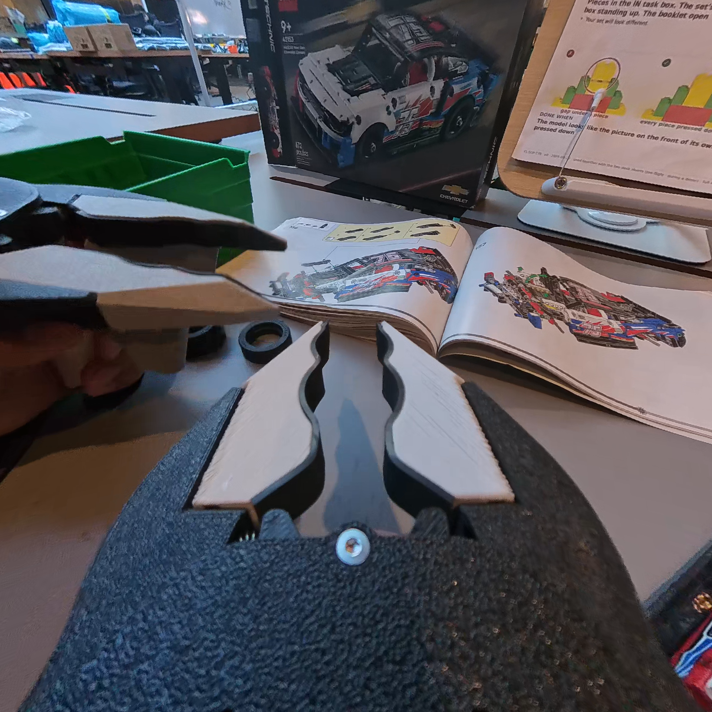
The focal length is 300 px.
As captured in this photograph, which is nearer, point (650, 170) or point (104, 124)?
point (650, 170)

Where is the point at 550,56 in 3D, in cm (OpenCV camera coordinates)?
(21.1, -32.4, 32.4)

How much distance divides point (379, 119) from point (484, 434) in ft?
1.842

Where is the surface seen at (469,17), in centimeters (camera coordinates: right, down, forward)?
(13.3, -39.7, 35.1)

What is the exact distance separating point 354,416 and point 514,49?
45.5cm

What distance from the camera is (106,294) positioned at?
10.8 cm

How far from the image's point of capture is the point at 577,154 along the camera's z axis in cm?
32.9

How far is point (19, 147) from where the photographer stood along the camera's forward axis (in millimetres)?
451

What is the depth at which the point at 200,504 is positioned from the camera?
62mm

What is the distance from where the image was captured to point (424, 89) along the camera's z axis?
0.419 meters

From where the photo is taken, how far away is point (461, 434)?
0.079 meters

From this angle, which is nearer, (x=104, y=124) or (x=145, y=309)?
(x=145, y=309)

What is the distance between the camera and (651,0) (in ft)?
0.938

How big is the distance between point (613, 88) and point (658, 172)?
0.099m

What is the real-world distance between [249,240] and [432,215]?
0.376 meters

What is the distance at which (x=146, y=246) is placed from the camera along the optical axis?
0.155 meters

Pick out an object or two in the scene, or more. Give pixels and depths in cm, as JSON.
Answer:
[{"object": "dark set box", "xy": [385, 96], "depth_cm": 45.1}]
